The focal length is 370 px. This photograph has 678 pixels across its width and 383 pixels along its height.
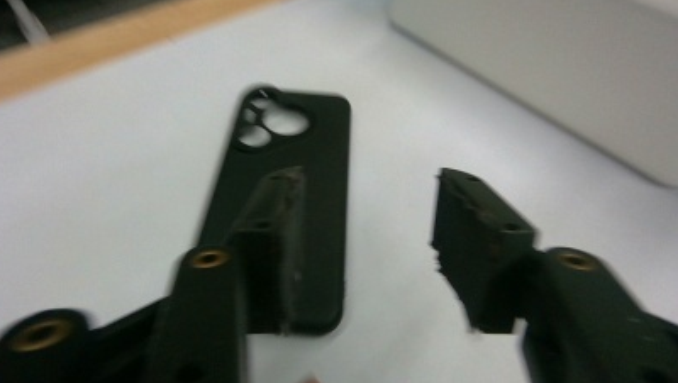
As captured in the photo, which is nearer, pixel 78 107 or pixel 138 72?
pixel 78 107

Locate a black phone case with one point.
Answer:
[311,165]

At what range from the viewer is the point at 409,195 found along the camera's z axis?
22.4 cm

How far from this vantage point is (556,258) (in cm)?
7.2

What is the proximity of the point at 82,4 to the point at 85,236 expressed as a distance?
5.796 ft

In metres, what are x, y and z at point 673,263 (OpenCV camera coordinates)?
(0.189, 0.041, 0.209)

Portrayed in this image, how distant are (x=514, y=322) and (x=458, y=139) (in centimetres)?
19.0

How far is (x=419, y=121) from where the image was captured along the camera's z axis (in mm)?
264

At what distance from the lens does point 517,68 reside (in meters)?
0.27

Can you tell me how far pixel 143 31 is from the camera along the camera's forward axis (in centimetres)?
34.1

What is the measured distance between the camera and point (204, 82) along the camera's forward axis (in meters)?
0.27

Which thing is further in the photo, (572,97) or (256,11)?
(256,11)

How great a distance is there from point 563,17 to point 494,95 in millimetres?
72

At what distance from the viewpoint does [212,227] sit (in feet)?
0.63

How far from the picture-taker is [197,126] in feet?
0.80

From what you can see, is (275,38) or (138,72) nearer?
(138,72)

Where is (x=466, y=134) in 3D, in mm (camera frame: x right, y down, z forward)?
(90, -40, 259)

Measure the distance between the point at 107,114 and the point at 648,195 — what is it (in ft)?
1.18
